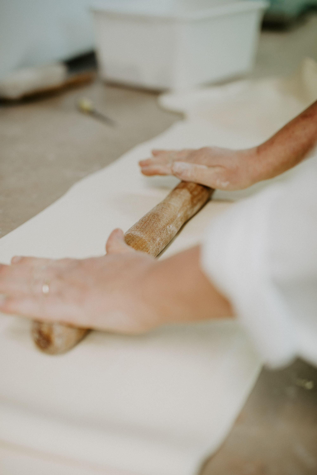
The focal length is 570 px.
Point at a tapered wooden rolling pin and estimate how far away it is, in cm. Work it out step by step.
Pixel: (140, 241)
Opposite edges: (42, 349), (200, 185)
Size in pixels = sqrt((200 - 42)**2 + (349 - 185)**2) = 228 px
True size ~ 28.0 cm
Depth = focal length * true size / size in pixels = 570 * 28.0 / 228 = 70.0 cm
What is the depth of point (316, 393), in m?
0.586
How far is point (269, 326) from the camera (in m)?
0.467
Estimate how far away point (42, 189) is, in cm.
90.2
